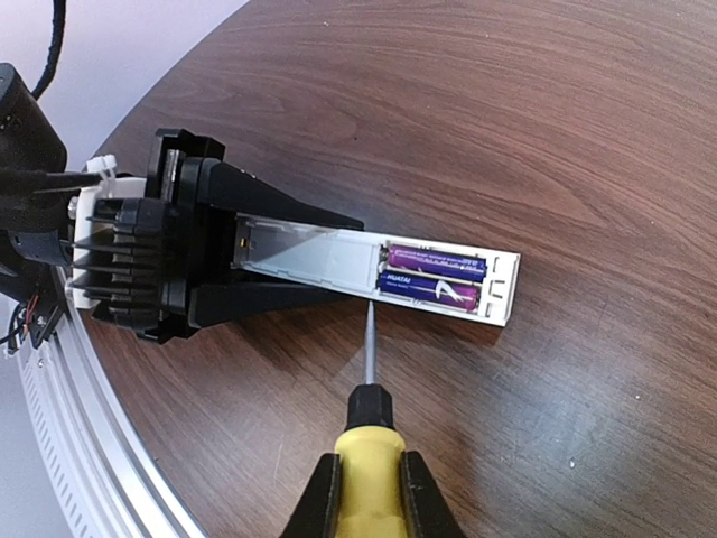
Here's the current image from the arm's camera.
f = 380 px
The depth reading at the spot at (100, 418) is 9 inches.
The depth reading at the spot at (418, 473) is 3 inches.
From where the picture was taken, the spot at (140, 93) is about 19 inches away.
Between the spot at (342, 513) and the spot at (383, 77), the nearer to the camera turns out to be the spot at (342, 513).
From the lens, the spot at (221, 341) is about 9 inches away.
